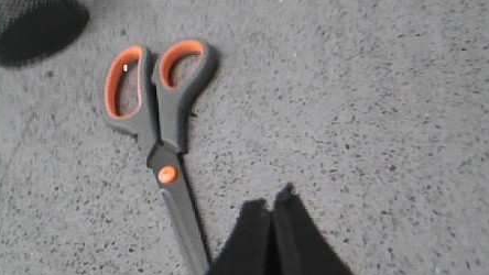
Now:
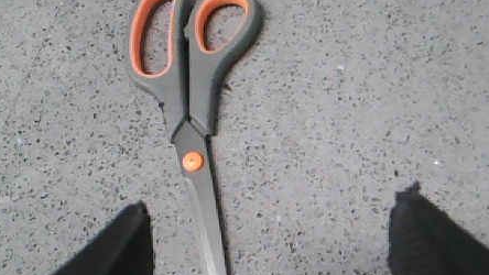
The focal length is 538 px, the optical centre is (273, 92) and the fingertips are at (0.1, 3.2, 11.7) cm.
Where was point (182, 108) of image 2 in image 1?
[154, 134]
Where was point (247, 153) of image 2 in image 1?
[216, 161]
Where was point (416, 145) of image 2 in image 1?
[361, 121]
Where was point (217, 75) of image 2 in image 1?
[182, 103]
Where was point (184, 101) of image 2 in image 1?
[155, 129]
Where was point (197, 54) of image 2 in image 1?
[163, 92]
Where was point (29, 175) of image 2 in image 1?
[22, 222]
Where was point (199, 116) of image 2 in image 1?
[170, 137]
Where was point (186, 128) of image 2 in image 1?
[160, 151]
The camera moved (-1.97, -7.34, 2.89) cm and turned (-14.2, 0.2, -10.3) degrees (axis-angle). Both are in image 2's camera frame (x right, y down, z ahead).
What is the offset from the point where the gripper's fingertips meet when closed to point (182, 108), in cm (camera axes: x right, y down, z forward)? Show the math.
Match in image 1: (154, 134)
Lens distortion: small
Without the rotation = (154, 134) rotated by (14.2, -0.2, 10.3) degrees = (157, -22)
Shift in y = -22 - 108 = -130 px
Pixels from centre = -22 - 92 = -114 px
Depth = (focal length × move down - pixels from centre × move ahead) / shift = (538 × (-7.34) - (-114) × 2.89) / (-130) = (-3948.92 - (-329.46)) / (-130) = -3619.46 / (-130) = 27.8 cm
Right of the camera = (x - centre x) × depth / focal length = (182 - 273) × 27.8 / 538 = -4.7 cm
Down from the camera = (y - centre y) × depth / focal length = (108 - 92) × 27.8 / 538 = 0.8 cm
From the fingertips = (right, down, depth) - fingertips = (-4.7, 0.8, 27.8) - (0.1, 3.2, 11.7) = (-4.8, -2.4, 16.1) cm
Between the fingers? no
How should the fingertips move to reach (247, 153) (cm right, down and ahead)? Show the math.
Match in image 1: (216, 161)
Lens distortion: small
Without the rotation = (216, 161) rotated by (14.2, -0.2, 10.3) degrees = (215, 16)
Shift in y = 16 - 153 = -137 px
Pixels from centre = 16 - 92 = -76 px
Depth = (focal length × move down - pixels from centre × move ahead) / shift = (538 × (-7.34) - (-76) × 2.89) / (-137) = (-3948.92 - (-219.64)) / (-137) = -3729.28 / (-137) = 27.2 cm
Right of the camera = (x - centre x) × depth / focal length = (247 - 273) × 27.2 / 538 = -1.3 cm
Down from the camera = (y - centre y) × depth / focal length = (153 - 92) × 27.2 / 538 = 3.1 cm
From the fingertips = (right, down, depth) - fingertips = (-1.3, 3.1, 27.2) - (0.1, 3.2, 11.7) = (-1.4, -0.1, 15.5) cm
Between the fingers? no
